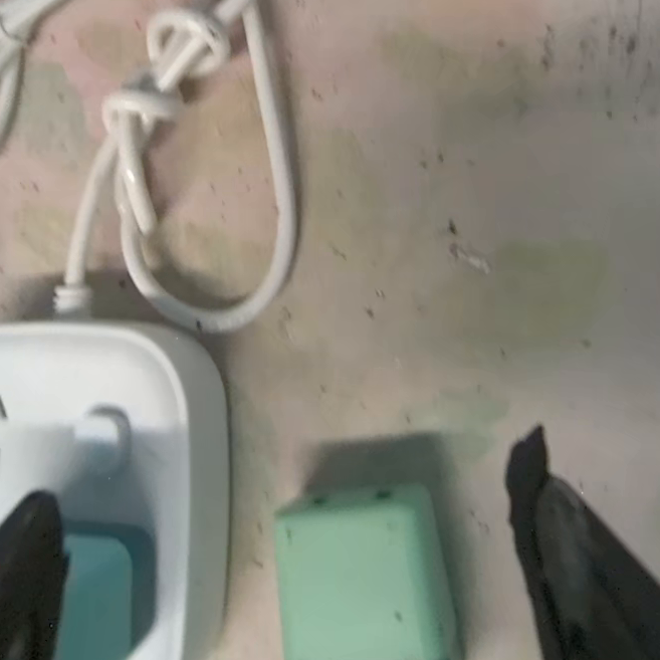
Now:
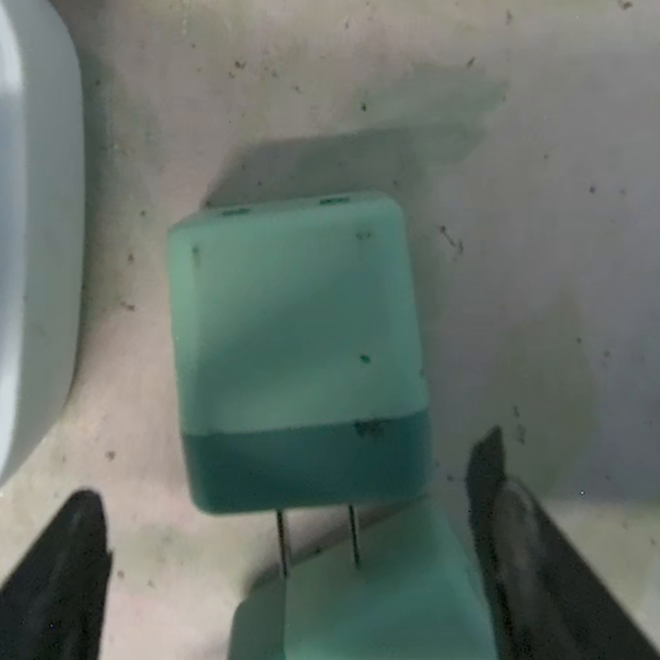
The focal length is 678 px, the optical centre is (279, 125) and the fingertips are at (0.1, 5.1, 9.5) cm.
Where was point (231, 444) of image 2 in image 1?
out of view
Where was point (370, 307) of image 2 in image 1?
[399, 579]
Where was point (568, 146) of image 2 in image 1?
[558, 449]
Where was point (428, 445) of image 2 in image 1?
out of view
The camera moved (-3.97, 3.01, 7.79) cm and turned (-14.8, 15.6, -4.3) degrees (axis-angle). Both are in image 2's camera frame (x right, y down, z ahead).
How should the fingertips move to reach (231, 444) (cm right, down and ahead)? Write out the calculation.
Same point in image 1: out of view, so can't triangulate
Depth ≈ 10.8 cm
Right of the camera ≈ -0.8 cm
Down from the camera ≈ 4.7 cm
From the fingertips = (right, down, depth) - fingertips = (-0.8, 4.7, 10.8) - (0.1, 5.1, 9.5) = (-0.9, -0.4, 1.3) cm
If I closed now, would that point be between the fingertips? maybe
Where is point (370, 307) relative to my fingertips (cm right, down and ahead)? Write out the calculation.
Same point in image 1: (399, 579)
Lens distortion: small
With the camera's turn undone = (399, 579) rotated by (14.8, -15.6, 4.3) degrees = (185, 357)
Shift in x = 185 - 370 = -185 px
Pixels from centre = 185 - 279 = -94 px
Depth = (focal length * move right - pixels from centre * move ahead) / shift = (678 * (-3.97) - (-94) * 7.79) / (-185) = (-2691.66 - (-732.26)) / (-185) = -1959.4 / (-185) = 10.6 cm
Right of the camera = (x - centre x) * depth / focal length = (370 - 279) * 10.6 / 678 = 1.4 cm
Down from the camera = (y - centre y) * depth / focal length = (307 - 125) * 10.6 / 678 = 2.8 cm
From the fingertips = (right, down, depth) - fingertips = (1.4, 2.8, 10.6) - (0.1, 5.1, 9.5) = (1.3, -2.3, 1.1) cm
If I closed now, would that point be between the fingertips? no
